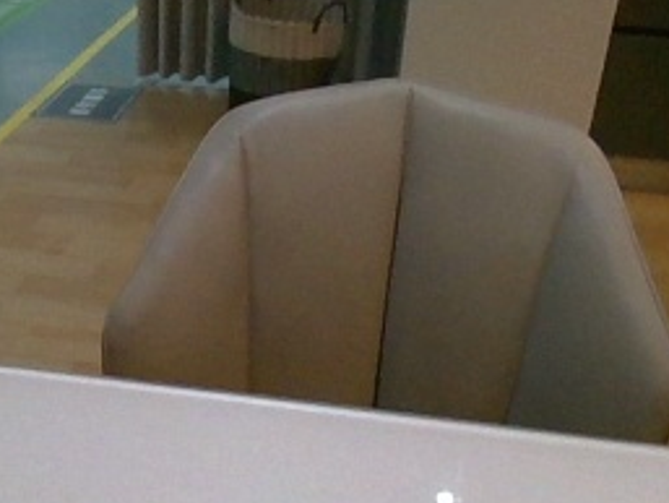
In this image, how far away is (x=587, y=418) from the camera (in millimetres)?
846

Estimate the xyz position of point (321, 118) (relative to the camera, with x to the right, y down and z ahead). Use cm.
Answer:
(-1.2, -10.8, 88.4)

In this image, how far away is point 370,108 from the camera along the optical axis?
0.892 metres

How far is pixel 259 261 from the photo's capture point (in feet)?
2.905

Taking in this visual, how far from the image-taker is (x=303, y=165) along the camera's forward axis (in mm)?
881

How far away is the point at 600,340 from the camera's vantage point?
837mm

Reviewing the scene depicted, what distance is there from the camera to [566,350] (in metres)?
0.857

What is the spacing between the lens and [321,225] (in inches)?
34.92

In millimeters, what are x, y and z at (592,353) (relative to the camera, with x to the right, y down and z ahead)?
(202, 82, 840)

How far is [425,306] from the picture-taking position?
2.943 ft

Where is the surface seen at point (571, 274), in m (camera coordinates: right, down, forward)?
(0.187, 0.021, 0.852)

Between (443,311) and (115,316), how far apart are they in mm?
275

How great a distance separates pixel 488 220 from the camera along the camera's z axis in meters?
0.879
